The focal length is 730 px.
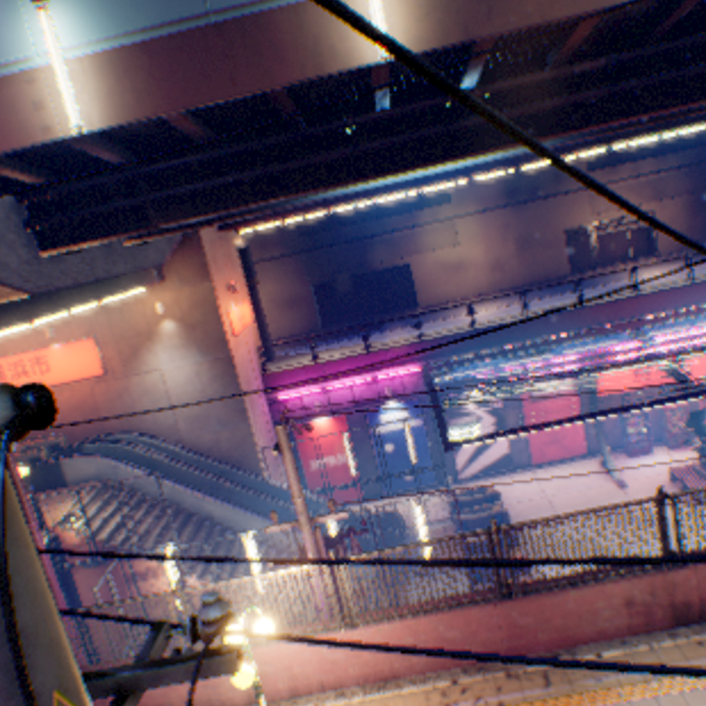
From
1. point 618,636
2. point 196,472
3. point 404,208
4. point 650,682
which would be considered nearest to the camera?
point 650,682

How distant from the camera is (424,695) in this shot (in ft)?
35.1

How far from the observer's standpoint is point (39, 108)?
39.9ft

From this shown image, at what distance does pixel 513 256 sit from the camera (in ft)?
174

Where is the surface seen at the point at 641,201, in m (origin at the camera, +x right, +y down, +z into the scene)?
(20.65, -10.66, 52.48)

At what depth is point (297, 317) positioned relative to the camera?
54545 mm

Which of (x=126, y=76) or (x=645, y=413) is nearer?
(x=126, y=76)

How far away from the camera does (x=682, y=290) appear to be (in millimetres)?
32783

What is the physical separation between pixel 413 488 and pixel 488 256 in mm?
23932

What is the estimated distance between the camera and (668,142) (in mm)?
52187

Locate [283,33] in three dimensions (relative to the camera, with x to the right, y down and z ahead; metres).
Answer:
(-1.07, -4.97, 11.82)

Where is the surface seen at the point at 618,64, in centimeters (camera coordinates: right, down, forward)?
(525, -562, 1467)

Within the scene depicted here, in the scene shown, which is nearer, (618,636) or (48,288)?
(618,636)

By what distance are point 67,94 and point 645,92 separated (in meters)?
11.0

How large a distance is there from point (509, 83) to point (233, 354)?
58.5ft

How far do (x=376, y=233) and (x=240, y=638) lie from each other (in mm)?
45727

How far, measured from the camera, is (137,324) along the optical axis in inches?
1165

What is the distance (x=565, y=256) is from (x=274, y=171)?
41.6m

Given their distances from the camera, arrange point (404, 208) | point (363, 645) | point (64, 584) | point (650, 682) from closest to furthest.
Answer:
point (363, 645) < point (650, 682) < point (64, 584) < point (404, 208)

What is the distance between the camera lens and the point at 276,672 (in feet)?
36.9

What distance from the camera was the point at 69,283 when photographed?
1703cm

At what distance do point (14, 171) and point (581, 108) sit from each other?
1108 centimetres
